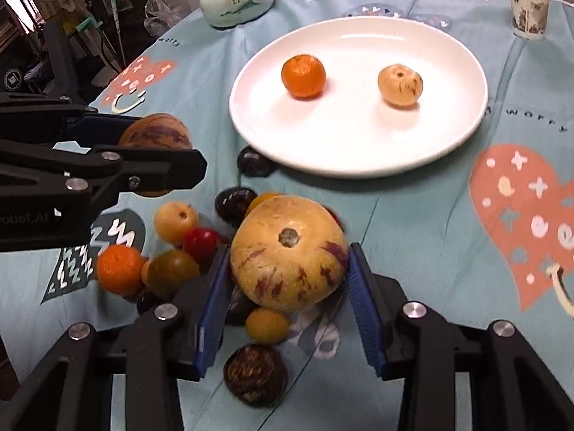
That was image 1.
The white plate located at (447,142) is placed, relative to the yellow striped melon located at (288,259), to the right in this shot.
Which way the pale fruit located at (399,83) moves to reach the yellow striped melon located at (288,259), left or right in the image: left.
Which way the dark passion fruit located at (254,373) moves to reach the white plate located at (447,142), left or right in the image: right.
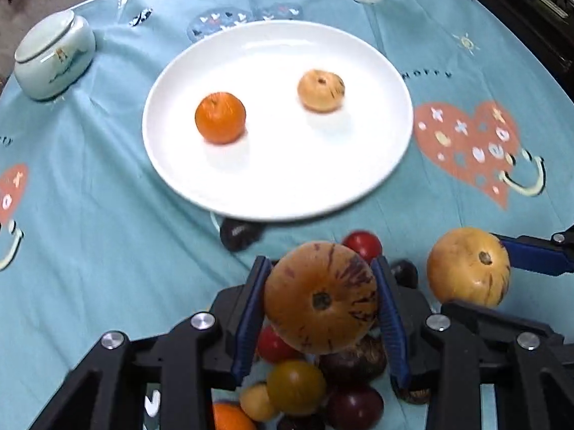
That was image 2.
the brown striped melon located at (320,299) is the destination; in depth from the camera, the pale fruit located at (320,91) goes closer
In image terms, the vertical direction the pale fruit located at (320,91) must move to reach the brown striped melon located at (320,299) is down.
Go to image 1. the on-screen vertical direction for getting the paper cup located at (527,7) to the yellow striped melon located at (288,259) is down
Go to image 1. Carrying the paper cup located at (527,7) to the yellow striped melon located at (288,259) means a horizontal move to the left in the frame.
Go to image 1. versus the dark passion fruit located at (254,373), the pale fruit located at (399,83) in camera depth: farther
